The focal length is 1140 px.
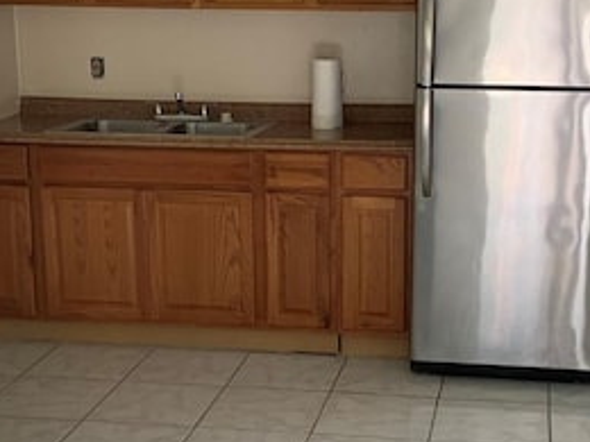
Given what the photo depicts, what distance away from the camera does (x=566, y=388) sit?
13.6 feet

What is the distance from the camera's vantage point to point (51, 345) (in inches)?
188

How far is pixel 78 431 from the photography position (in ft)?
12.6

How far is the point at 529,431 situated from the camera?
3.78m

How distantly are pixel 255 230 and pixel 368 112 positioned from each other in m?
0.74

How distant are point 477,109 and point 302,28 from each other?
3.60 ft

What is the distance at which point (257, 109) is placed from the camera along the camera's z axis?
16.2 feet

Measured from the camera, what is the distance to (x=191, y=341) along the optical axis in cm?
471

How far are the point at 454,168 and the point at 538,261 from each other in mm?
453

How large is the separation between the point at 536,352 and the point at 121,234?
1682 mm

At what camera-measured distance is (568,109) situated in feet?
12.9

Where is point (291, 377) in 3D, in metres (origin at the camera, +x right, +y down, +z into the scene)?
(-0.01, 0.60, 4.35)

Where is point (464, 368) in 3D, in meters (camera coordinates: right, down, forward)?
(0.63, 0.55, 4.25)

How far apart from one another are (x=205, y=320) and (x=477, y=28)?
160cm

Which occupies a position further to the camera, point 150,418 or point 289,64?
point 289,64

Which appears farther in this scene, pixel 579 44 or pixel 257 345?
pixel 257 345

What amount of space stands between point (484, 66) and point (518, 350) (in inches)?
41.3

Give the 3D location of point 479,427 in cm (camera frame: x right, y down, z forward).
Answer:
(63, 70, 384)

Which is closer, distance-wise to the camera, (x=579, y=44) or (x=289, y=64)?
(x=579, y=44)

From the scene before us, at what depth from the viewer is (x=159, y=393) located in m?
4.20

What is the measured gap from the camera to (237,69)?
16.2 ft
